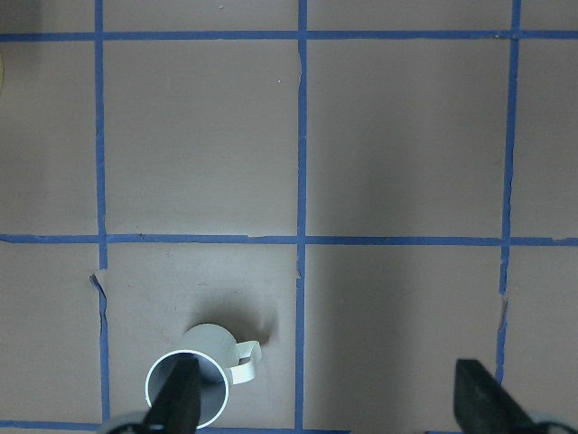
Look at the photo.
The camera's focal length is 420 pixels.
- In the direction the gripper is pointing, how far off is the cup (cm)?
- approx. 27.5cm
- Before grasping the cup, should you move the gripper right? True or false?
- false
